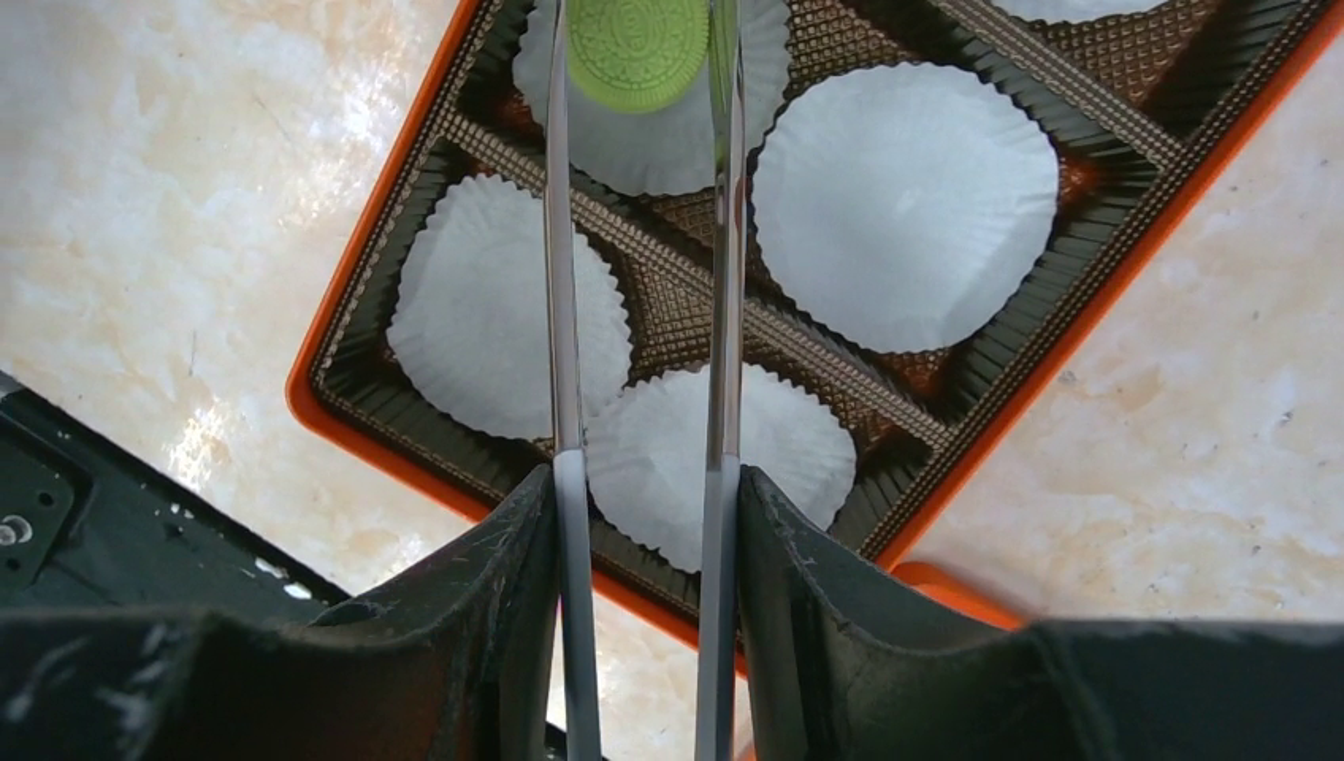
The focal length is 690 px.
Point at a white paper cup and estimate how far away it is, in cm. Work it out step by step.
Position in the image: (907, 173)
Edge pixels: (780, 120), (1019, 279)
Span in pixels = √((1019 - 780)² + (279 - 120)²) = 287 px
Actual span ≈ 9.8 cm
Distance from the camera = focal length × actual span / span in pixels = 690 × 9.8 / 287 = 23.6 cm
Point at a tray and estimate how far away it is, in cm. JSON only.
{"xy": [1145, 87], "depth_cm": 22.1}
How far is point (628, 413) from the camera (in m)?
0.26
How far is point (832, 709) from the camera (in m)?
0.06
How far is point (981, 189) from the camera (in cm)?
23.2
